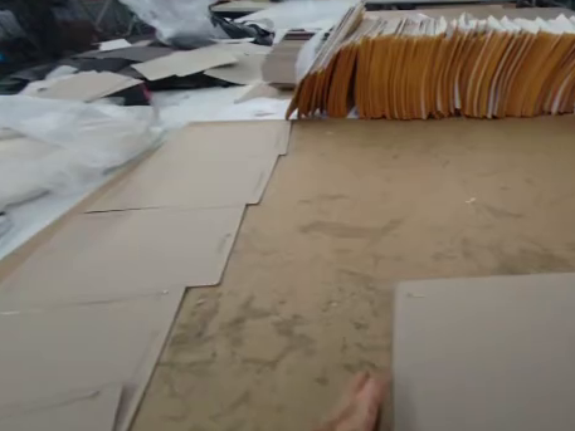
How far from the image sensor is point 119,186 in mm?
652

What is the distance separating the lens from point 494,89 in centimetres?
57.7

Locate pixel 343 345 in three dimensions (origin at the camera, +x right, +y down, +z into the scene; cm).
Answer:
(4.9, 13.9, 34.9)

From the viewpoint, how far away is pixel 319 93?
27.63 inches

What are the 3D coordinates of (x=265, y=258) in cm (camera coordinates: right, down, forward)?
(-1.8, 5.8, 45.3)

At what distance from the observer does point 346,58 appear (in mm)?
619

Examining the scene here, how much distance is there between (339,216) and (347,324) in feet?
0.564

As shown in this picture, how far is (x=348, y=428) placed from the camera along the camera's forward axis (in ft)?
0.803

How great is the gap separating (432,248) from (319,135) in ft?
1.259

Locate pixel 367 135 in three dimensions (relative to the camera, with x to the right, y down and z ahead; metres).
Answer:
(0.134, -0.182, 0.664)

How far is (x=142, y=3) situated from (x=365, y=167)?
1105 millimetres

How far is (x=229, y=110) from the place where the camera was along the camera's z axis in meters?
0.892

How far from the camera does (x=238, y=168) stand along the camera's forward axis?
635 millimetres

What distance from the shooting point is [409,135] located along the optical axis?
2.087ft

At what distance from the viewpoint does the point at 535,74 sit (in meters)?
0.536
